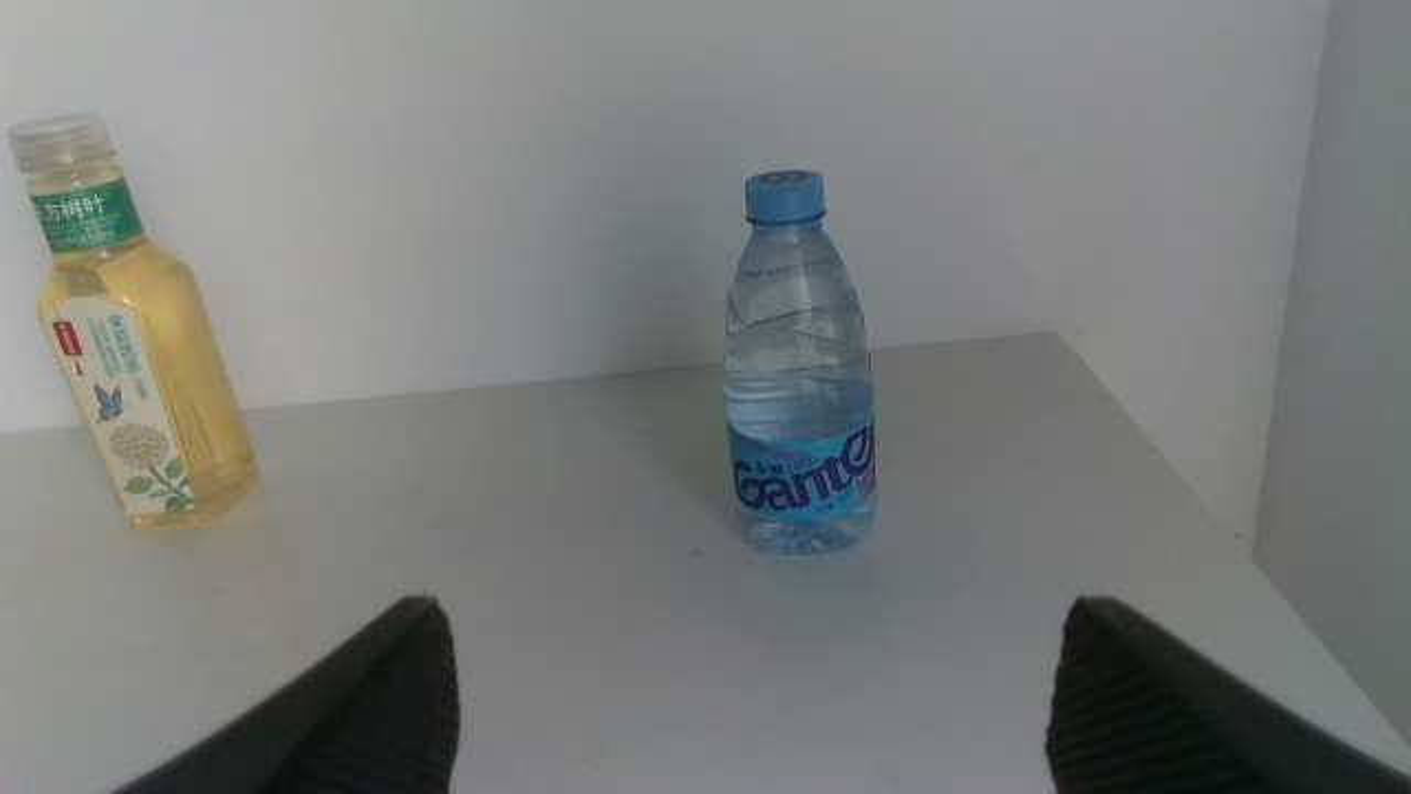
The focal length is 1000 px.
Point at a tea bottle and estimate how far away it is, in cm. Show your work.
Location: (128, 325)
Edges: (49, 120), (199, 519)
Span in pixels = √((199 − 49)² + (519 − 120)²) = 426 px
Actual span ≈ 20.4 cm
Depth = focal length × actual span ÷ span in pixels = 1000 × 20.4 ÷ 426 = 47.9 cm
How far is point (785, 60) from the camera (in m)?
0.562
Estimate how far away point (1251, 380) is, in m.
0.657
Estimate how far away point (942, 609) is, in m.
0.399
